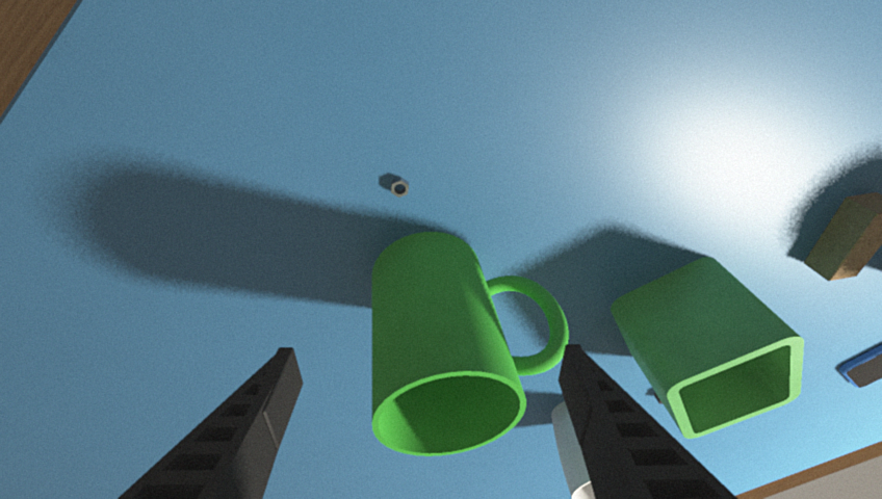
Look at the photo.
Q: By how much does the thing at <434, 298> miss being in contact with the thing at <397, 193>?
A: 1.2 inches
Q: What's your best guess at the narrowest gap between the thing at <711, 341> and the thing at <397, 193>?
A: 7.9 inches
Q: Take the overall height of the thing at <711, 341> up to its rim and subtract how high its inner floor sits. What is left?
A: 2.8 inches
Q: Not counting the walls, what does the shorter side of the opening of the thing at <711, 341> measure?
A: 2.8 inches
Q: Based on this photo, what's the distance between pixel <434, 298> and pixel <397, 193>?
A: 2.6 inches
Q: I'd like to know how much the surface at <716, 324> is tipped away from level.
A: 90°
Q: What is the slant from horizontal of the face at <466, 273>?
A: 90°
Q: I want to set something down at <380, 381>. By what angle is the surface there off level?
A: 90°
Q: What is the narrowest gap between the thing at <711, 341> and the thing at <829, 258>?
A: 2.6 inches
